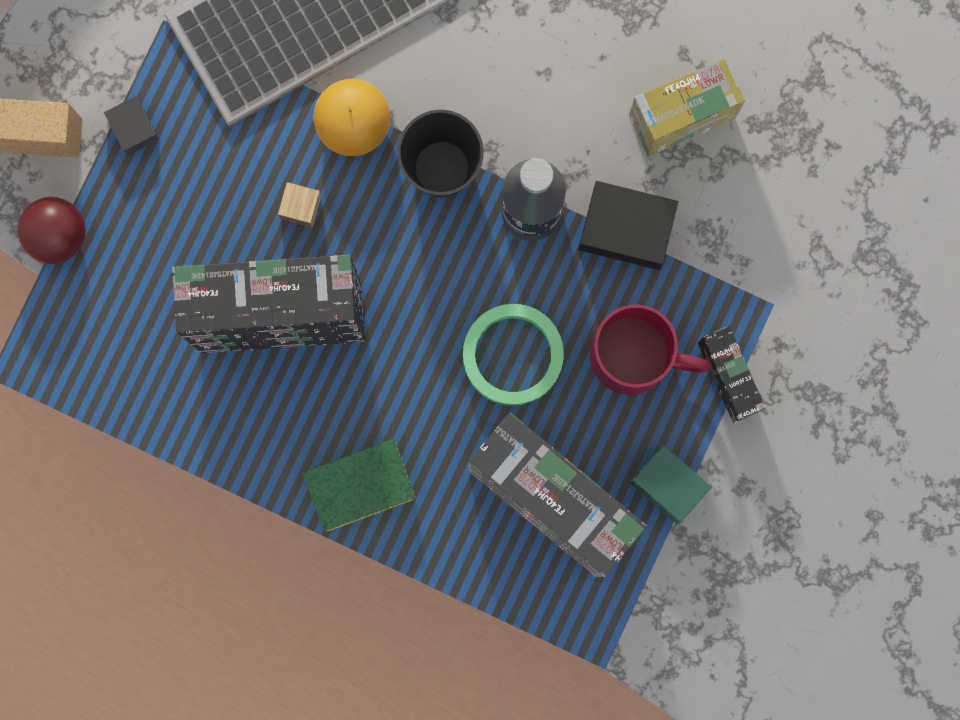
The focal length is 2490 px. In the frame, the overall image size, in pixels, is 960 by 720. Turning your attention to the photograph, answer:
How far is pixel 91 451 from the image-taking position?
311.7 centimetres

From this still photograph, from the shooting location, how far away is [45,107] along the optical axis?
7.963 ft

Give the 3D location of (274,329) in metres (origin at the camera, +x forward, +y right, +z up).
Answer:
(2.311, -0.191, 0.028)

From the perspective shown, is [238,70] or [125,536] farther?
[125,536]

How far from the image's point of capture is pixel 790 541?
247.4cm

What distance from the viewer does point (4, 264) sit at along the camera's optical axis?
3.137 metres

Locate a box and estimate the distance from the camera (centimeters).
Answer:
[555, 496], 227.4 centimeters

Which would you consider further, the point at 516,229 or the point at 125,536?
the point at 125,536

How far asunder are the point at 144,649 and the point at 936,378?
111.6 centimetres

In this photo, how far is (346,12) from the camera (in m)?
2.505

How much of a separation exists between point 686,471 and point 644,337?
15.0 centimetres

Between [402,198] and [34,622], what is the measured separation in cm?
90.5

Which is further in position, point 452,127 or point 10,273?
point 10,273

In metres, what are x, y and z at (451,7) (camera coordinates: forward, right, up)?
(2.520, -0.029, 0.356)

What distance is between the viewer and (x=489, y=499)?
8.127 ft

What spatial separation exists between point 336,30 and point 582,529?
58.8 cm

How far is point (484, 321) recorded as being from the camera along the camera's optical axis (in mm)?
2468

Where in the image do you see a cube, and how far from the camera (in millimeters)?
[299,204], 2469 millimeters

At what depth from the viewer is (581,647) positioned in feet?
8.085
